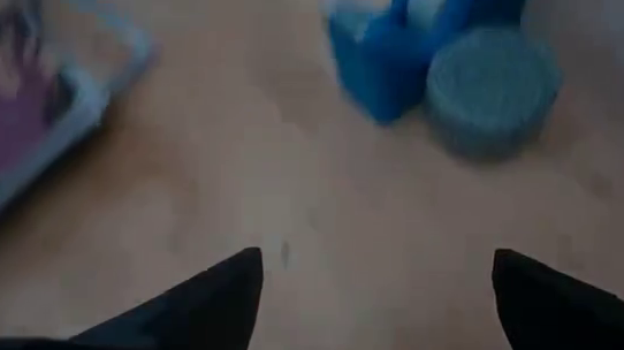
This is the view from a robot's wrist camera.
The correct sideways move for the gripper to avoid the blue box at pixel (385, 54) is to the left.
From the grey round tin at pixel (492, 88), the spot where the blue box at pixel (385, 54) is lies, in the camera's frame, 5cm left, 2cm up and 0cm forward.
